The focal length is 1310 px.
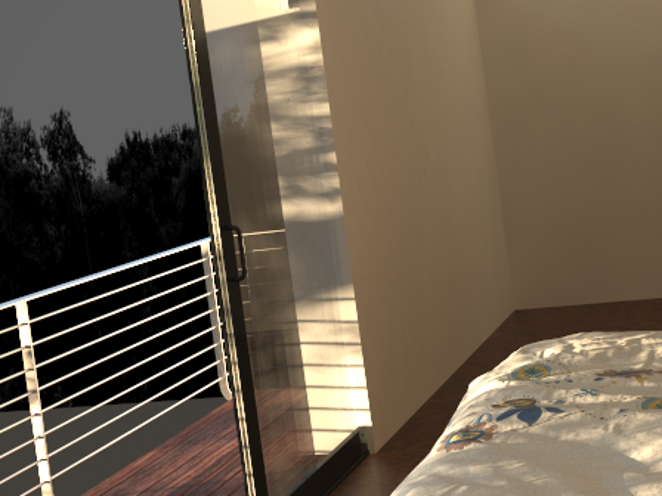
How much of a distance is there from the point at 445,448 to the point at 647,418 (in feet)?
1.34

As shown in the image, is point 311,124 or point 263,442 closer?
point 263,442

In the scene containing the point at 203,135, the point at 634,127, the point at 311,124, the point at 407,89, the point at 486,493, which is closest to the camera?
the point at 486,493

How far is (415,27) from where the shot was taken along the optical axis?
622cm

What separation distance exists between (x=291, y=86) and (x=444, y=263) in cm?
193

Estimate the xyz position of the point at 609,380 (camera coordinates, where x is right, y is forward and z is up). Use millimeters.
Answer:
(639, 3006, -302)

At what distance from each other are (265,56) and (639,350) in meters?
1.72

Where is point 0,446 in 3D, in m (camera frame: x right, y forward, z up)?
(-9.22, 37.39, -5.52)

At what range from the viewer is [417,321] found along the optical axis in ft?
18.8

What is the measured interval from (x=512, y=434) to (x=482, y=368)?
3608 millimetres

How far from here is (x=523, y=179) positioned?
7.67 metres

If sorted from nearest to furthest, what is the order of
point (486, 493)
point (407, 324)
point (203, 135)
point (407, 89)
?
point (486, 493), point (203, 135), point (407, 324), point (407, 89)

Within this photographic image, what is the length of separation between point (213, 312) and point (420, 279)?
1123 millimetres

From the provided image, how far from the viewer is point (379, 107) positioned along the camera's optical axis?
5.49 metres

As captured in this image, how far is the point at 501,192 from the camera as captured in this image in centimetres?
772

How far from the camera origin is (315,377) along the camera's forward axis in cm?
455

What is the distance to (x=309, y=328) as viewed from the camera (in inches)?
179

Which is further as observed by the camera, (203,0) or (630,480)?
(203,0)

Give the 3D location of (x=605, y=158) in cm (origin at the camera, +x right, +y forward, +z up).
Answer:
(159, 750, 52)

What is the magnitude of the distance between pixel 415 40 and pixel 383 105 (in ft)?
2.52

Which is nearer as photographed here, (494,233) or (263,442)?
(263,442)

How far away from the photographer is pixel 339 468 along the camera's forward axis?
4.67 meters

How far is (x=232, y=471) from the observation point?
5.00 metres
